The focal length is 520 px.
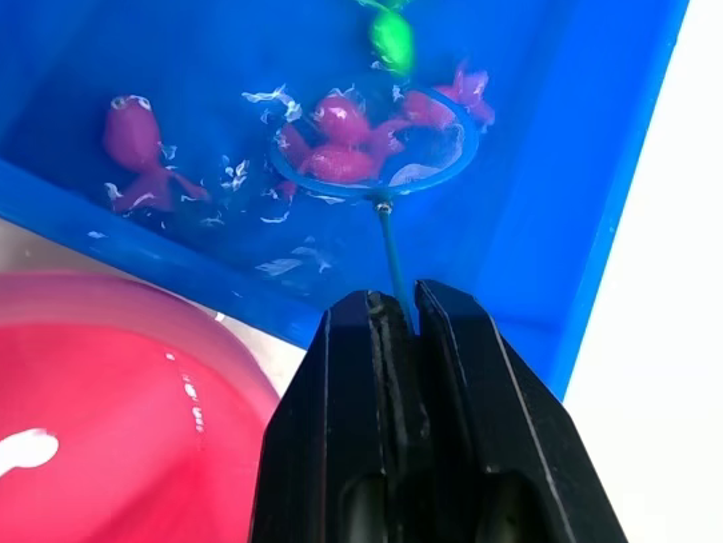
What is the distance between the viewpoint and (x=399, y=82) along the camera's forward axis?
0.207 meters

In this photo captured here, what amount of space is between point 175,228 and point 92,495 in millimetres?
90

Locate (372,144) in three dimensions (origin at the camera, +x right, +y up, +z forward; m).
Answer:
(0.004, 0.047, 0.191)

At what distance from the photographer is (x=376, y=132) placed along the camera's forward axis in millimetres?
195

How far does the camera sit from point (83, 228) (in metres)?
0.114

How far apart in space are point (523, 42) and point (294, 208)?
13.3cm

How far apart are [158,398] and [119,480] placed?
0.099ft

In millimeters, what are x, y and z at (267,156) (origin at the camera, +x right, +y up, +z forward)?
(-34, 41, 188)

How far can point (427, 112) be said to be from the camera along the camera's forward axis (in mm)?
204

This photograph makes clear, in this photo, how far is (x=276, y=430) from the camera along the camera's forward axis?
0.063 metres

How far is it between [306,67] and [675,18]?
0.145 m

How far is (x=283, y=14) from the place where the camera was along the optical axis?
19.1 cm

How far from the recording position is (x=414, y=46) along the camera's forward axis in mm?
209

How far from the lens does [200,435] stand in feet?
0.585

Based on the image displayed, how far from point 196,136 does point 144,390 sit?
0.282 ft

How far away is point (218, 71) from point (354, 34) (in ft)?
0.184

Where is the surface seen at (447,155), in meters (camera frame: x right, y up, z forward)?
(0.032, 0.043, 0.194)

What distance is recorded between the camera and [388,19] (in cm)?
19.9
